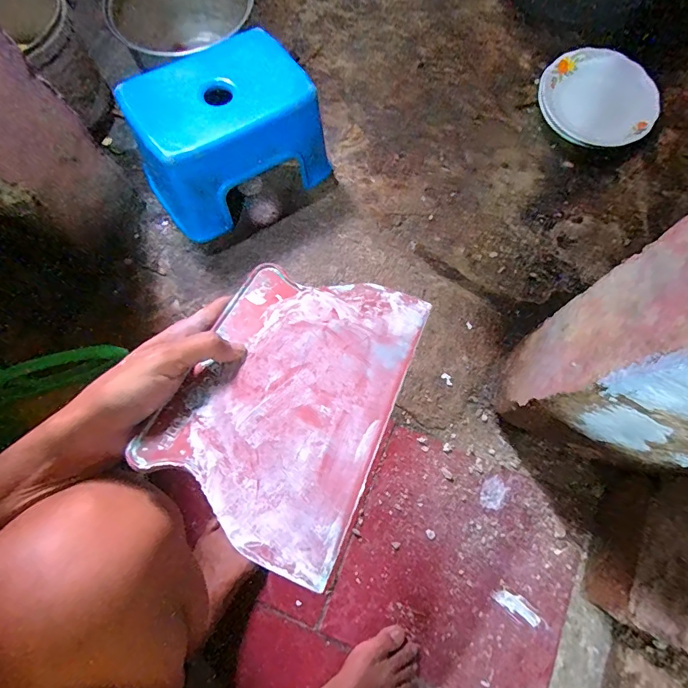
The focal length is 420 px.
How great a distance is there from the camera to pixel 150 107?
1.944 feet

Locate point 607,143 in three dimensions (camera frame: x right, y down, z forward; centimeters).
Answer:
(49.0, -37.2, 77.5)

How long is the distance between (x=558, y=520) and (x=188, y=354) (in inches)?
22.01

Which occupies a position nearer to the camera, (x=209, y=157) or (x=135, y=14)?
(x=209, y=157)

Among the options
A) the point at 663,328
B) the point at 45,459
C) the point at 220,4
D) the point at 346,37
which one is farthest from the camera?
the point at 346,37

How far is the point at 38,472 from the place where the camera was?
0.252 meters

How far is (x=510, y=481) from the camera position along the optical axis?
597 mm

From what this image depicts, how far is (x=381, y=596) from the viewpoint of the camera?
1.872 feet

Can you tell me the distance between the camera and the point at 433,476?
60.4 cm

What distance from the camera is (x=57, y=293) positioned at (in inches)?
25.99

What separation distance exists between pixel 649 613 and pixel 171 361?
55.1 centimetres

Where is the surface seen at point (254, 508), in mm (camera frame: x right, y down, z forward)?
(-51, 95, 240)

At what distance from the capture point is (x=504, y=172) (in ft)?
2.556

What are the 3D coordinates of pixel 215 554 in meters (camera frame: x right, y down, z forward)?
(-0.172, 0.282, 0.559)

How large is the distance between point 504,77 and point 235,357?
2.787ft

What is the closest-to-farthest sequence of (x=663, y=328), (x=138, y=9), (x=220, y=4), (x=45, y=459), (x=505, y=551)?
(x=45, y=459) < (x=663, y=328) < (x=505, y=551) < (x=138, y=9) < (x=220, y=4)

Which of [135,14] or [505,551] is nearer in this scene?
[505,551]

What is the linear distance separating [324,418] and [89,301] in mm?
597

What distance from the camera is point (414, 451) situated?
0.614m

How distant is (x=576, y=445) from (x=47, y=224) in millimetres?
797

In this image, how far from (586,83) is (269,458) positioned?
2.996ft

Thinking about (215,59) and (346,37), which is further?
(346,37)

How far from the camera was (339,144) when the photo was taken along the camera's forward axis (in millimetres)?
767
